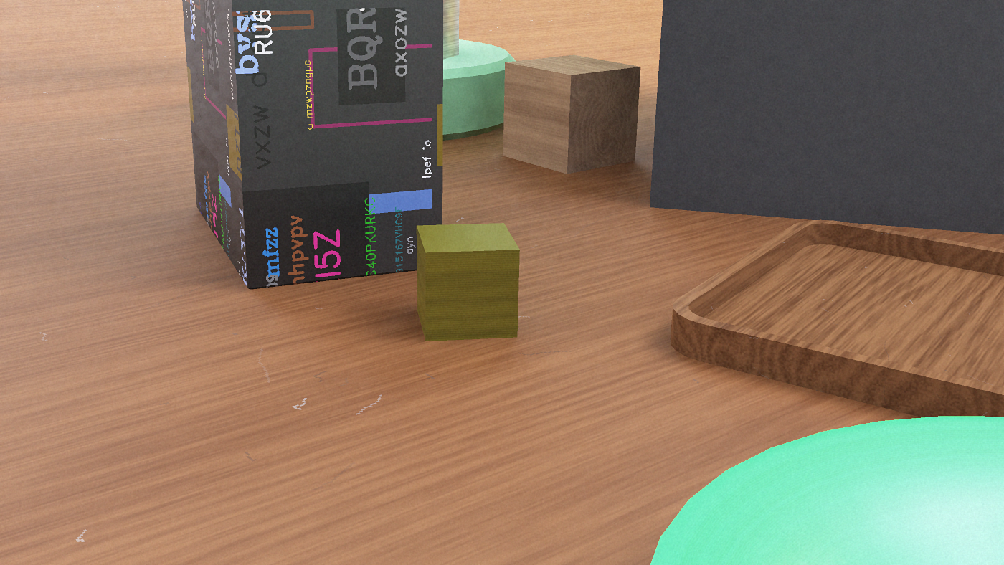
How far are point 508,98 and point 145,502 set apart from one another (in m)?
0.33

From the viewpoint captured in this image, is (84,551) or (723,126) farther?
(723,126)

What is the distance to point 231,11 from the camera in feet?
1.07

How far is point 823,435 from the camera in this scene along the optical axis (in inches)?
8.67

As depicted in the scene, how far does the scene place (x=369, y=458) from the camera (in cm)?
25.2

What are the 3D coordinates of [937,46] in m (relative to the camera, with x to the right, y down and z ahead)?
(0.157, -0.085, 0.412)

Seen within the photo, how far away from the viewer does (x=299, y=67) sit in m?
0.34

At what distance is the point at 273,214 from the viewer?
1.143 ft

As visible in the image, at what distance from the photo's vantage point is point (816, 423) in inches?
10.76

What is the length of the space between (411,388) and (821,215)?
0.714ft

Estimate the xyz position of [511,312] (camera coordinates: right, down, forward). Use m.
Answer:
(0.003, 0.009, 0.318)

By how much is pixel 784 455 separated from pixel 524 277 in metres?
0.17

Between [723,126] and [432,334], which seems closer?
[432,334]

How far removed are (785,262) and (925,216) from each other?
8.5 cm

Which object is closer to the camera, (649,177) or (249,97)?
(249,97)

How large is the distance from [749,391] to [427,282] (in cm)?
9.0

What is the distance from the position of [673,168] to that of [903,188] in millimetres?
87

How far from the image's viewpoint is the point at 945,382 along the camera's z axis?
10.71 inches

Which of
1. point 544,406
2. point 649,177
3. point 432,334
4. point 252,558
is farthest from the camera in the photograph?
point 649,177

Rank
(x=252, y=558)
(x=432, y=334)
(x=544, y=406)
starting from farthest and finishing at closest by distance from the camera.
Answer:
(x=432, y=334) > (x=544, y=406) > (x=252, y=558)

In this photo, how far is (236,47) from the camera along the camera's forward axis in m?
0.33

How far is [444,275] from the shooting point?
12.26 inches

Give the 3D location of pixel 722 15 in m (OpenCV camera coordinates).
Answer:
(0.082, -0.099, 0.425)
